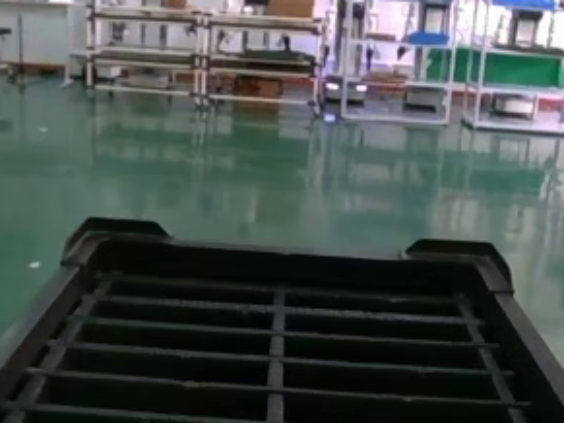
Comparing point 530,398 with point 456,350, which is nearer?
point 530,398

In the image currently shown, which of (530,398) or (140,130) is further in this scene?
(140,130)

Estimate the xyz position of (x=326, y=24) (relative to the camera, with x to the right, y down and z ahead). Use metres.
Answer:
(0.344, -1.465, 6.015)

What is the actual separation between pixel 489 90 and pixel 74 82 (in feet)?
11.382

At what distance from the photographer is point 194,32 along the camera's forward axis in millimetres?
6227

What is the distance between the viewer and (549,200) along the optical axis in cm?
435.2

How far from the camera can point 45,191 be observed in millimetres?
3803

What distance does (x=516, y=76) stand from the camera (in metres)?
5.738

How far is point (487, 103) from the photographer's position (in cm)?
618.7

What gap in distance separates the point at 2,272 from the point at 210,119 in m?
3.275

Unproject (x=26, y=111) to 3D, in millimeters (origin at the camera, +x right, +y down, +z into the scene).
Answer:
(-1940, -753, 5700)

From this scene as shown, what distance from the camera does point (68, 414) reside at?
39.9 cm

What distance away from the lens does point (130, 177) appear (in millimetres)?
4126

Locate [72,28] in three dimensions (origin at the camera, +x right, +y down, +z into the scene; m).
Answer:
(-1.776, -1.548, 6.402)

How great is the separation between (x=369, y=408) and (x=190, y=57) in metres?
5.963

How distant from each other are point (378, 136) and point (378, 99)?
2.143ft

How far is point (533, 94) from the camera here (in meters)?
5.852

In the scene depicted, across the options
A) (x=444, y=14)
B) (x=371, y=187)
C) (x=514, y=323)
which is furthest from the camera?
(x=444, y=14)

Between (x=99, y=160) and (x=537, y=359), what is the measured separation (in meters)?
4.217

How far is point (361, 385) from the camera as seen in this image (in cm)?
46.8

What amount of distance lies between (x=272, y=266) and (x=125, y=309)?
0.402 feet

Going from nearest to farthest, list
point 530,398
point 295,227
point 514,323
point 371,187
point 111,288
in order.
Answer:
1. point 530,398
2. point 514,323
3. point 111,288
4. point 295,227
5. point 371,187

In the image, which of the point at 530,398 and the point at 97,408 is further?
the point at 530,398
